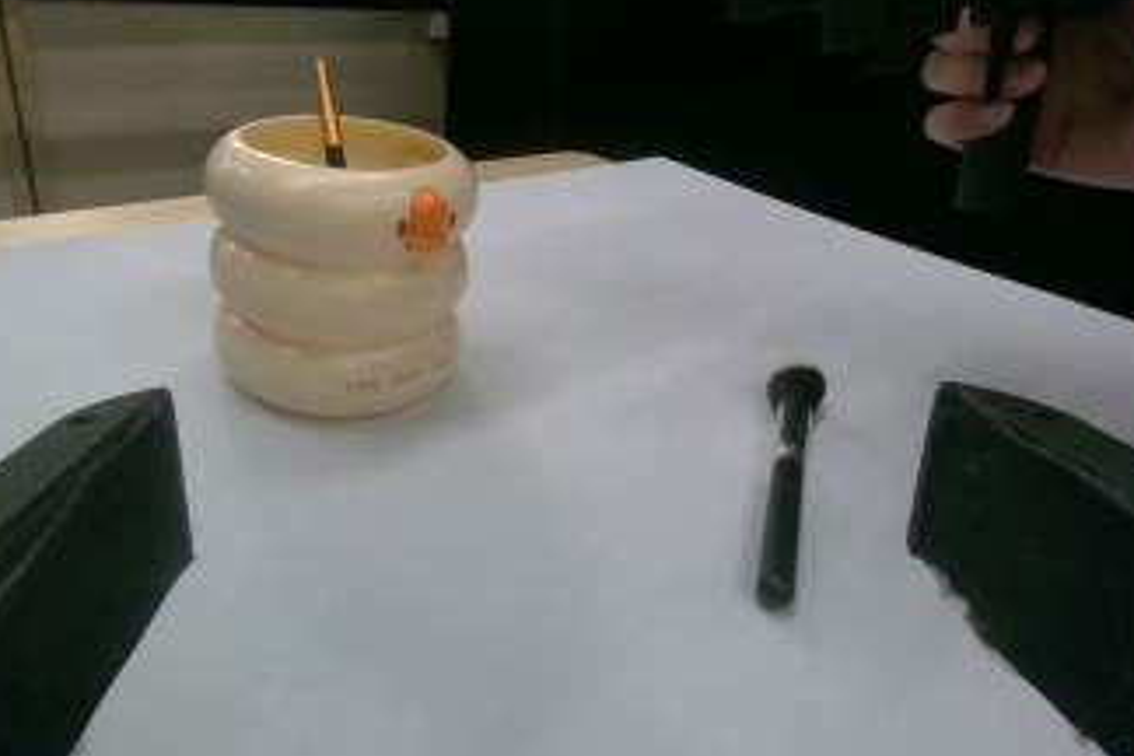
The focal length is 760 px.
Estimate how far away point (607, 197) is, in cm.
59.5
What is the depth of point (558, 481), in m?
0.284
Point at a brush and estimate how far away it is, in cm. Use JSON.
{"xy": [782, 481], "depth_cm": 28.2}
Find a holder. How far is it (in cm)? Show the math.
Position in the image: (337, 264)
Endpoints: (211, 266), (467, 266)
Span in pixels = 467 - 211 = 256 px
Real span ~ 9.6 cm
Distance = focal length * real span / span in pixels = 760 * 9.6 / 256 = 28.5 cm
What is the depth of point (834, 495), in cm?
29.5
